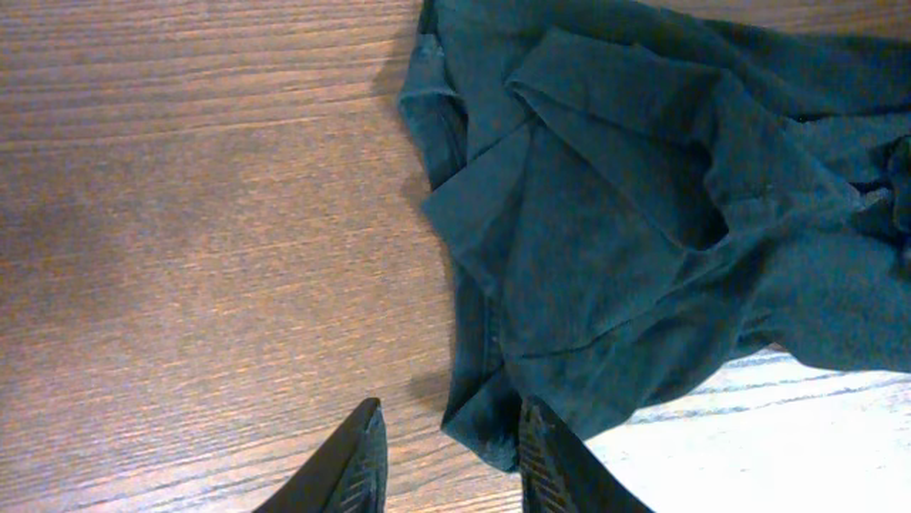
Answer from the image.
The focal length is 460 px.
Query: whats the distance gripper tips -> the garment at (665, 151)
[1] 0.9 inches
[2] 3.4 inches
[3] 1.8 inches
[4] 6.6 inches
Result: [4] 6.6 inches
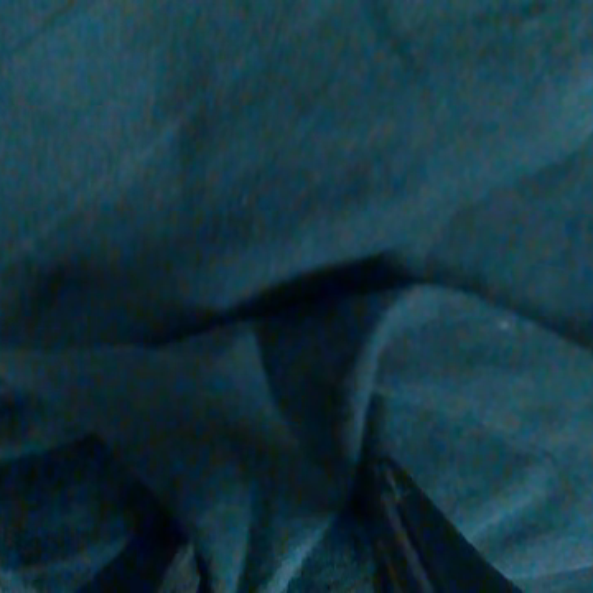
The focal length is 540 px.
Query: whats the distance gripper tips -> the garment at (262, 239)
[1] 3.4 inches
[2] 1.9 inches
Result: [2] 1.9 inches
